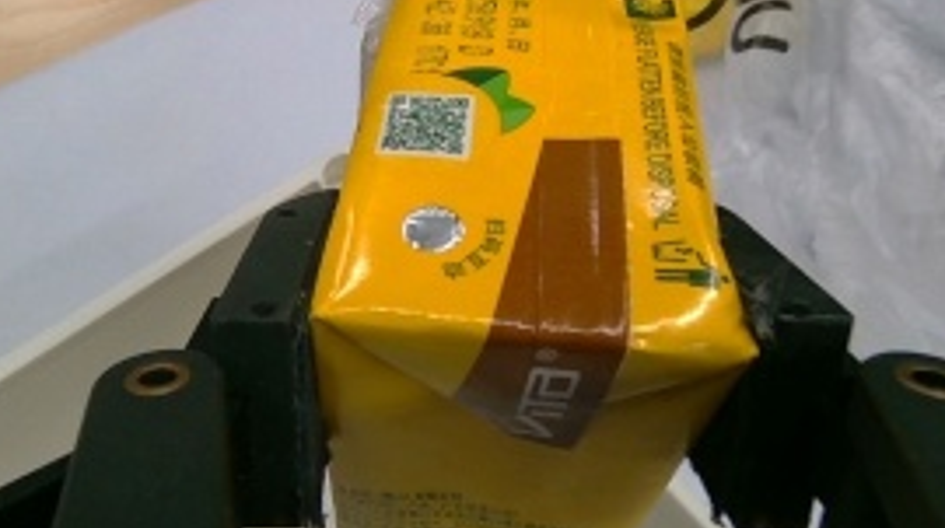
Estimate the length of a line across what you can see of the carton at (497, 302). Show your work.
Physical size: about 4.3 cm
Edge pixels: (316, 281), (747, 331)
Size in the image = sqrt((747 - 316)^2 + (331 - 281)^2) = 434 px
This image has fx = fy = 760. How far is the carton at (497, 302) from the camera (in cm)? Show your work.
Distance from the camera = focal length * physical size / size in the image = 760 * 4.3 / 434 = 7.5 cm
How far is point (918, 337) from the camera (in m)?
0.254
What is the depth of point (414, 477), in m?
0.092
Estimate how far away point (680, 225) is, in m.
0.080
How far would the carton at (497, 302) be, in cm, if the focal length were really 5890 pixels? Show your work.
Distance from the camera = focal length * physical size / size in the image = 5890 * 4.3 / 434 = 58.4 cm
